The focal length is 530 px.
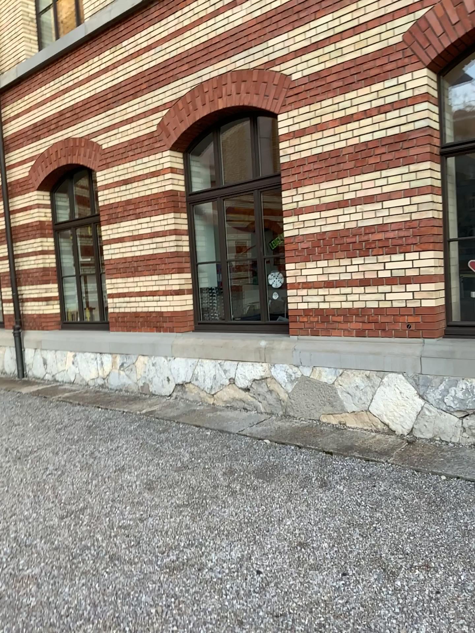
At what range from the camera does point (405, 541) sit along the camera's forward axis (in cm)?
301

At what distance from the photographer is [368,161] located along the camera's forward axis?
16.2 ft

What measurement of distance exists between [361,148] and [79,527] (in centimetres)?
401

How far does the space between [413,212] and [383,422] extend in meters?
1.94

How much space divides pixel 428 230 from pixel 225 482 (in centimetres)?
276

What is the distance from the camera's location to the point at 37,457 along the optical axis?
4.97 m

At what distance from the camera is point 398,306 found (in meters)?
4.81

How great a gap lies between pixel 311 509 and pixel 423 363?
1.84 meters

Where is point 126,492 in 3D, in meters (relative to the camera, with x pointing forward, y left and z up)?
(4.05, 0.85, -1.41)

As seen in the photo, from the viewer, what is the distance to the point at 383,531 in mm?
3139

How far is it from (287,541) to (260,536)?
0.59 ft

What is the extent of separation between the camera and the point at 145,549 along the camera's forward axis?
125 inches

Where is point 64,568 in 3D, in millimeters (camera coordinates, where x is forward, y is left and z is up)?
(3020, 988, -1489)

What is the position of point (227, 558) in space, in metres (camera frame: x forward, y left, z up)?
(2.97, 0.05, -1.41)

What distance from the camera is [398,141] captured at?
15.6 feet

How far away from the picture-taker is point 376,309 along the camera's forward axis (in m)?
4.96

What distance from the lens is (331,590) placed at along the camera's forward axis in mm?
2609
